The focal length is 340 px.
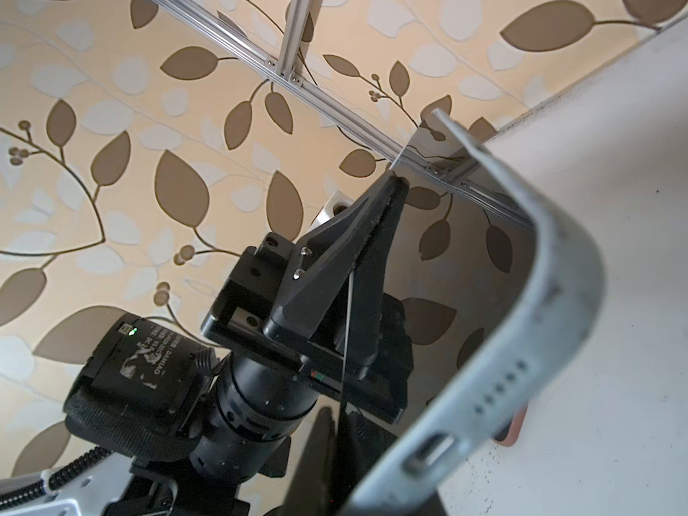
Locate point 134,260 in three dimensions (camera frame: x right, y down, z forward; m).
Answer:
(-0.396, 0.002, 0.666)

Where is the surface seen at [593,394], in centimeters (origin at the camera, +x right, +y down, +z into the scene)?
(20.6, 10.5, 27.4)

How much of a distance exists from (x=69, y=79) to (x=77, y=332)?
1.465ft

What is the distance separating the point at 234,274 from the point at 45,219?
2.161 feet

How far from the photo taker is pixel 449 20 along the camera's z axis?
494mm

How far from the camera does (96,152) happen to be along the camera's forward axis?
0.662 meters

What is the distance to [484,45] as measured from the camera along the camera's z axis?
0.504 metres

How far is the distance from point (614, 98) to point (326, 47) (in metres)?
0.504

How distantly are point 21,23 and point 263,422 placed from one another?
87.3cm

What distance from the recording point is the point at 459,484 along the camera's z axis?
1.189 feet

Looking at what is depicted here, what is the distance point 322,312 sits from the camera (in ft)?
0.508

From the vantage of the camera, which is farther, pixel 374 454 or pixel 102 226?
pixel 102 226

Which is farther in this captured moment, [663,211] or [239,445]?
[663,211]

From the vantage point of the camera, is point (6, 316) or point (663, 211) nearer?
point (663, 211)

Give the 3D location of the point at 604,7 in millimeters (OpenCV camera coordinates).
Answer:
(328, -296, 389)

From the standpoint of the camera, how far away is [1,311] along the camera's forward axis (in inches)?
23.65

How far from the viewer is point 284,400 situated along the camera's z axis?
0.184m

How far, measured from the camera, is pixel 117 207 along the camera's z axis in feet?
2.184

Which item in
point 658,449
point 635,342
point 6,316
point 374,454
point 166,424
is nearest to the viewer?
point 374,454

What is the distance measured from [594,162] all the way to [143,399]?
1.542ft

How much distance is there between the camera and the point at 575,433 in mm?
276

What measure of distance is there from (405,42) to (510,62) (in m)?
0.180

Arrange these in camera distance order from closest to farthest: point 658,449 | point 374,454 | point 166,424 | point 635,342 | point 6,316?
point 374,454 < point 166,424 < point 658,449 < point 635,342 < point 6,316
